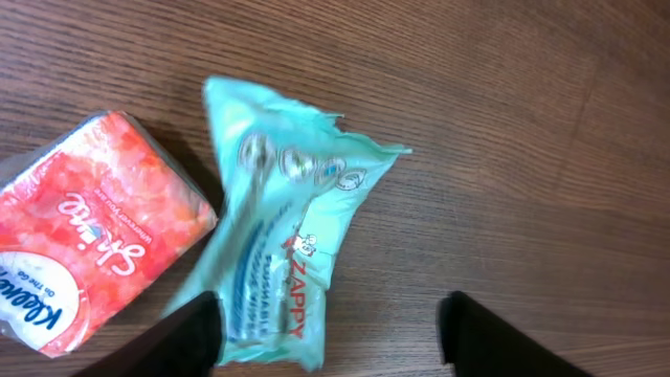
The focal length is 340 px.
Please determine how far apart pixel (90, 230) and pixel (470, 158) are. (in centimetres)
19.0 cm
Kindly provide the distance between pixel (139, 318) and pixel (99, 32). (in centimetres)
11.9 cm
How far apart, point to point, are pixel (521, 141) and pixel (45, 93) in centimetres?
24.5 cm
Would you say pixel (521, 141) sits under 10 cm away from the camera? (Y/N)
N
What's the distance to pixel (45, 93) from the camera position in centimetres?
12.4 cm
